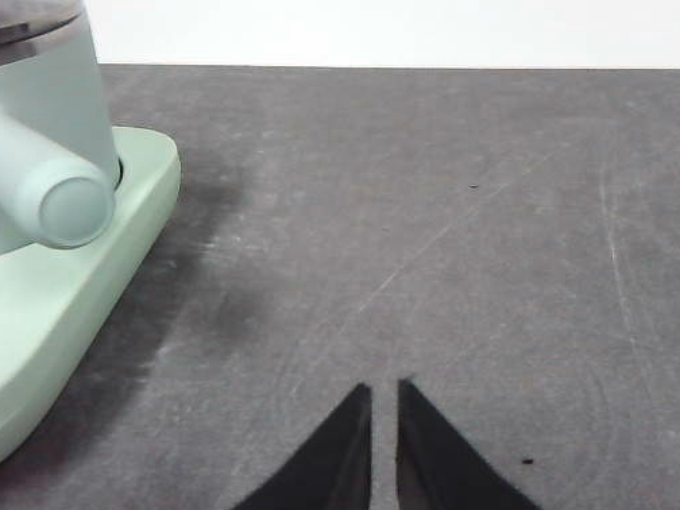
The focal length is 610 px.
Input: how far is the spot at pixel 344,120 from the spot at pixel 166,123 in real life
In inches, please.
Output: From the spot at pixel 166,123 to the spot at pixel 344,120 it is 6.2 inches.
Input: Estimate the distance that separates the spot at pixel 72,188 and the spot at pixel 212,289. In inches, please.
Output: A straight line from the spot at pixel 72,188 to the spot at pixel 212,289 would be 6.0 inches long.
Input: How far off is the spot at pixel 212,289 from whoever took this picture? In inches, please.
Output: In this image, the depth of the spot at pixel 212,289 is roughly 13.8 inches.
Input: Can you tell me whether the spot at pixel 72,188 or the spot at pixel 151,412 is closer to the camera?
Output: Looking at the spot at pixel 72,188 and the spot at pixel 151,412, what sits nearer the lens is the spot at pixel 72,188.
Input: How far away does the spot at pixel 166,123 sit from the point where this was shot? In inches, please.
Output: The spot at pixel 166,123 appears at a camera distance of 22.0 inches.
